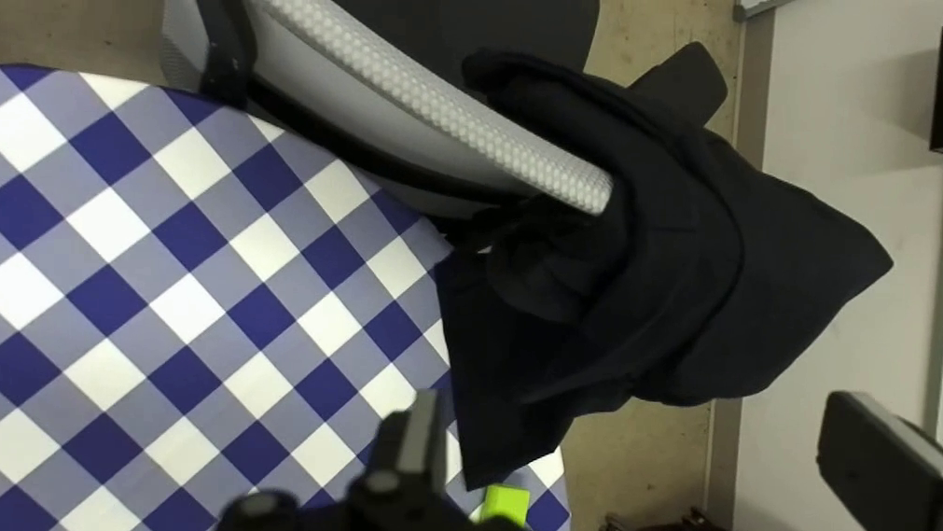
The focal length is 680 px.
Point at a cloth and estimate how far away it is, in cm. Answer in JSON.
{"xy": [657, 301], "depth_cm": 32.4}
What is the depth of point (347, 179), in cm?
62.8
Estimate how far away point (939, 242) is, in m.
1.216
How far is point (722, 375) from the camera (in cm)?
42.2
